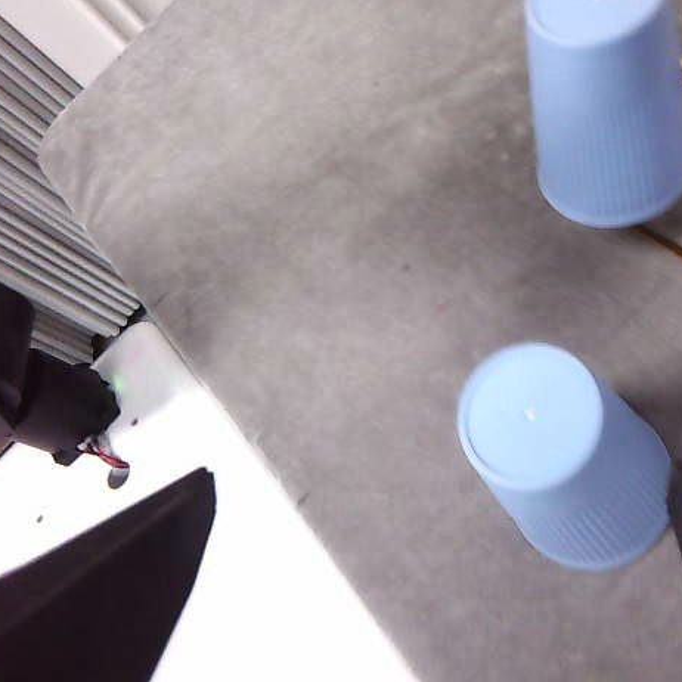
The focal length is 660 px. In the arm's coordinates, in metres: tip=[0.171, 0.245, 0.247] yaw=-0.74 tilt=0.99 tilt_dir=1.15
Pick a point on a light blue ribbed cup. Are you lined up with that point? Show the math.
Light blue ribbed cup: at (572, 464)
Where the gripper would land if lowered straight down: (656, 629)
Gap right in the image ~ -0.004 m
Gap up in the image ~ 0.042 m
Image right, in the arm's axes = (cos(yaw), sin(yaw)) = (cos(-0.74), sin(-0.74)) = (0.738, -0.674)
Image up, in the arm's axes = (-sin(yaw), cos(yaw)) = (0.674, 0.738)
Move = gap right * image right + gap up * image up = -0.004 * (0.738, -0.674) + 0.042 * (0.674, 0.738) = (0.025, 0.034) m
Target = tip + move = (0.171, 0.245) + (0.025, 0.034) = (0.196, 0.279) m
Length of the move = sqrt(0.025**2 + 0.034**2) = 0.042 m
Lined up (within 0.02 m)? 0.042 >= 0.02, so no
